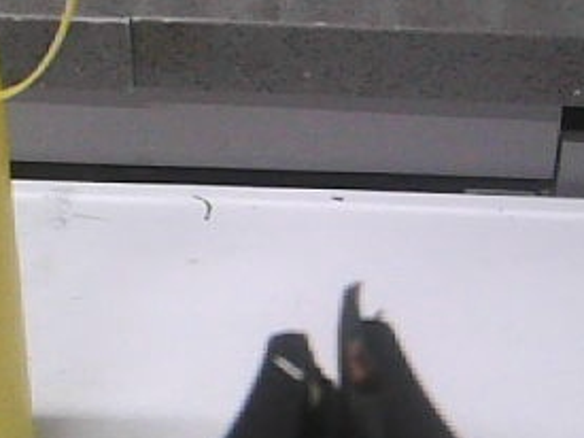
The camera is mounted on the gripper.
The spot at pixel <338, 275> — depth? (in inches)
19.4 in
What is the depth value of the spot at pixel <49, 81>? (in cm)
53.8 cm
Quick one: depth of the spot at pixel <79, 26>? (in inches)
20.6 in
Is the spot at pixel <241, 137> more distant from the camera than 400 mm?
yep
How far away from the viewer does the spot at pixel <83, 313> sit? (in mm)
465 mm
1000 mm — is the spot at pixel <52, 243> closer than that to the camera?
yep
